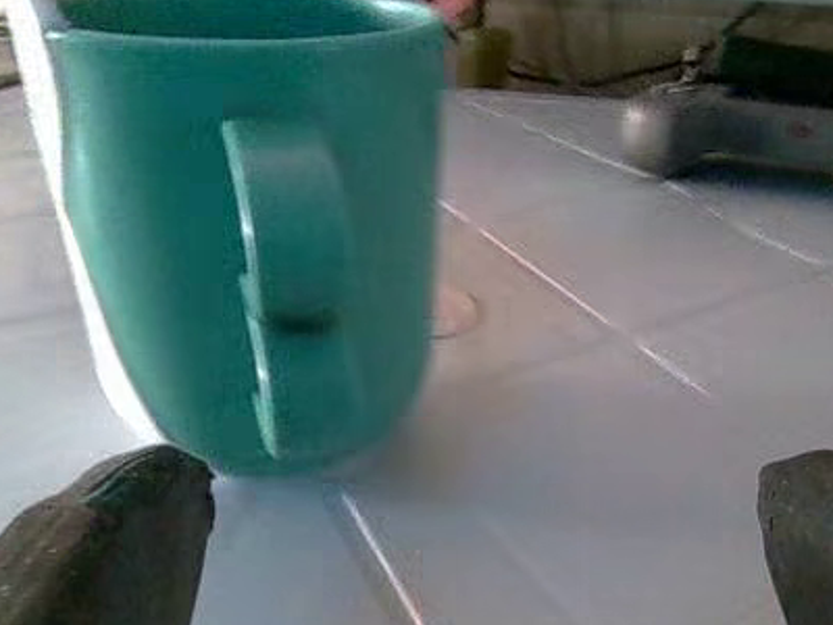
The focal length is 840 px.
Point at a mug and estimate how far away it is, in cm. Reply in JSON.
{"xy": [259, 221], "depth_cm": 12.1}
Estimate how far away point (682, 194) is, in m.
0.388
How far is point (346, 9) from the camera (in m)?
0.186
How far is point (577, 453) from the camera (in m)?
0.201
